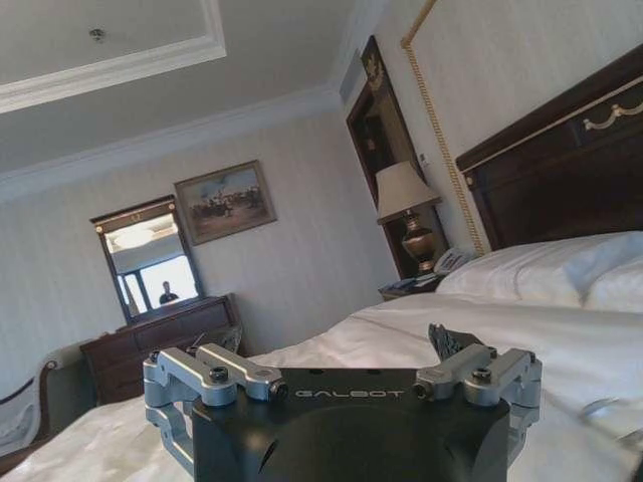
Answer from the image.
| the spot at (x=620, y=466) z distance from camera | 0.38 m |
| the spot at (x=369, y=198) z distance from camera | 3.82 m |
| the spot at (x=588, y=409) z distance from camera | 0.47 m |
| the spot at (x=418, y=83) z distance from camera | 2.34 m |
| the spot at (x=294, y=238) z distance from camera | 3.69 m |
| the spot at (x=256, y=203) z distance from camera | 3.67 m |
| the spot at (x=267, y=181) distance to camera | 3.70 m |
